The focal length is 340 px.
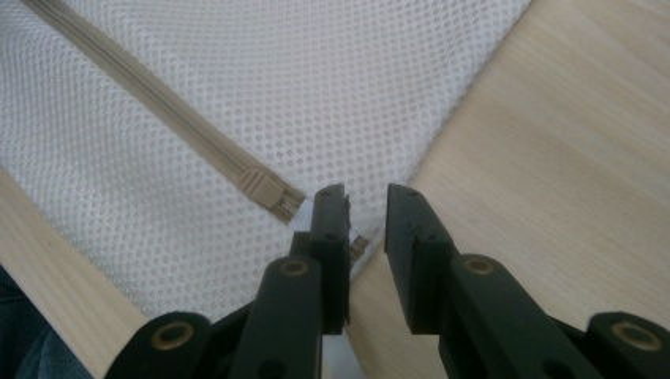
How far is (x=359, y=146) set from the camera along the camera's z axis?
127mm

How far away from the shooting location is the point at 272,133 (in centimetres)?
13.1

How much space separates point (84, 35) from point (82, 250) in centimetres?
10.0

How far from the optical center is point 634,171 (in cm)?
12.8

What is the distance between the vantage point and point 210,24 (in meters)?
0.162

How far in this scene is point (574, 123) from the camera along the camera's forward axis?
0.441 feet

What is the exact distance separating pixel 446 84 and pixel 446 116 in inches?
0.51

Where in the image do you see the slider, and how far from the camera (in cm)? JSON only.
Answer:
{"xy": [263, 190], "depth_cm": 11.6}

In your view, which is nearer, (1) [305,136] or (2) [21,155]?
(1) [305,136]

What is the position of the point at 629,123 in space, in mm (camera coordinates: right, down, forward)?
(114, -25, 132)

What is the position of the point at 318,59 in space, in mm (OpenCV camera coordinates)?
(-7, -57, 152)

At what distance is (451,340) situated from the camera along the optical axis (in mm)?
65

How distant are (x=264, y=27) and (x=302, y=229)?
103 mm

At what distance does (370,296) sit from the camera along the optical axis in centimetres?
13.0

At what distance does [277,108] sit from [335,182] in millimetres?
43

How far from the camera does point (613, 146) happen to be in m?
0.131

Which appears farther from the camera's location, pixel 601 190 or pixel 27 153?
pixel 27 153

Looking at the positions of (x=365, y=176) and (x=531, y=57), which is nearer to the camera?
(x=365, y=176)
